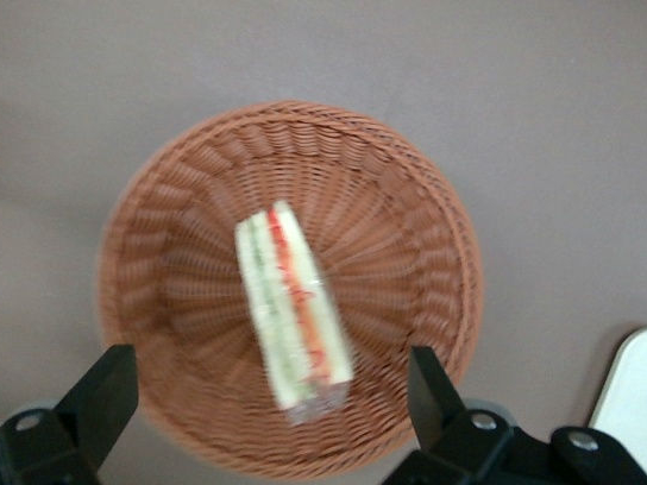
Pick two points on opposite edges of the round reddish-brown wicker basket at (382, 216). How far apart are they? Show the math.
Physical span ~ 28.7 cm
Edge pixels: (201, 124), (384, 454)
Span in pixels = sqrt((384 - 201)**2 + (454 - 124)**2) = 377 px
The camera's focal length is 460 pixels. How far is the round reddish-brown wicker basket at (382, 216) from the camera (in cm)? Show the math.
Distance from the camera = focal length * physical span / span in pixels = 460 * 28.7 / 377 = 35.0 cm
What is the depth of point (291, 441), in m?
0.374
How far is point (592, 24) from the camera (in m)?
0.389
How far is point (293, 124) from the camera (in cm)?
34.3
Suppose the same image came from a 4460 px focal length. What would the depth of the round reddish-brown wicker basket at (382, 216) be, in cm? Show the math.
Distance from the camera = focal length * physical span / span in pixels = 4460 * 28.7 / 377 = 339.5 cm
